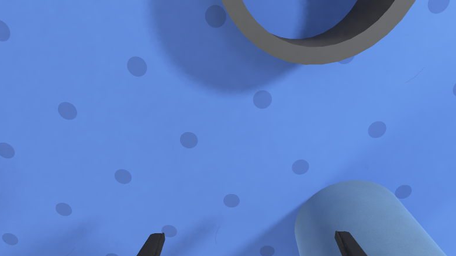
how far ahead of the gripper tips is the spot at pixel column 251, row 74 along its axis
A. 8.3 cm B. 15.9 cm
A. 8.3 cm

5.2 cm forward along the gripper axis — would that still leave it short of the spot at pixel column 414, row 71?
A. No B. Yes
B. Yes

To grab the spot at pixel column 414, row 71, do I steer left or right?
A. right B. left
A. right

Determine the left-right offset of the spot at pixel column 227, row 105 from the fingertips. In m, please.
0.013 m to the left

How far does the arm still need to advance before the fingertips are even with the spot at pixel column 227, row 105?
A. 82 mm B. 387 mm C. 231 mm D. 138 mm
A. 82 mm

